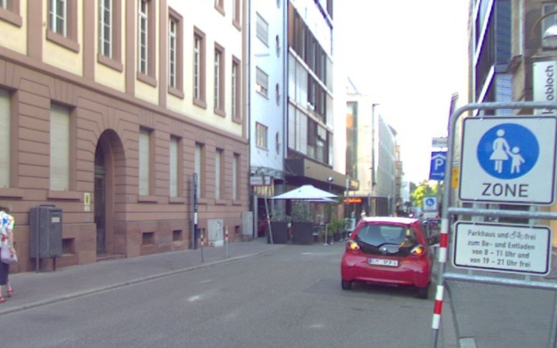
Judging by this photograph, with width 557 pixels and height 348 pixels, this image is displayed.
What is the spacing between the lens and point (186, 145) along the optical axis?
82.7 ft

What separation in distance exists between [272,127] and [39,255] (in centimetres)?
2638

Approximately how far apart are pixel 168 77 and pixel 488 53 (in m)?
20.1

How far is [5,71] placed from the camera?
13875 millimetres

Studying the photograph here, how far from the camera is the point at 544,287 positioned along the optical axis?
543 inches

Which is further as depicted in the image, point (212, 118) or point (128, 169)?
point (212, 118)

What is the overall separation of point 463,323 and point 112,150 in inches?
492

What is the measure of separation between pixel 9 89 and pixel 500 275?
1163 centimetres

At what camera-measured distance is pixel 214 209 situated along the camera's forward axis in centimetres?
2844

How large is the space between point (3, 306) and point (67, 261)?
628cm

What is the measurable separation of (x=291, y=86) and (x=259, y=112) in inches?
317

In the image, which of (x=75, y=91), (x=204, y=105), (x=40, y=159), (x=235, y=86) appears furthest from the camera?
(x=235, y=86)

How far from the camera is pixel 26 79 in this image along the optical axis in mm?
14691

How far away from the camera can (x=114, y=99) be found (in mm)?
19257

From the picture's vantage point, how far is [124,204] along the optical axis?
787 inches

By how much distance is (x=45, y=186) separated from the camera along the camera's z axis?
15.4 metres

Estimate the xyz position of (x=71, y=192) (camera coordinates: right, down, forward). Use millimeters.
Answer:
(-5298, 440, 16931)

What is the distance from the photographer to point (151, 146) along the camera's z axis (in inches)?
879

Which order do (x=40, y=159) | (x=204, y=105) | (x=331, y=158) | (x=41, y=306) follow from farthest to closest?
(x=331, y=158), (x=204, y=105), (x=40, y=159), (x=41, y=306)

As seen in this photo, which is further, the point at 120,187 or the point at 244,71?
the point at 244,71

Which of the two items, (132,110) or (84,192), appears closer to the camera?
(84,192)

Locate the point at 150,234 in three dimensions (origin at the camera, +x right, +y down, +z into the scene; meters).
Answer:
(-4.13, 1.91, 21.77)

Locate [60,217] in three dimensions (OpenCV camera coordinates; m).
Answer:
(-4.95, 0.96, 14.95)
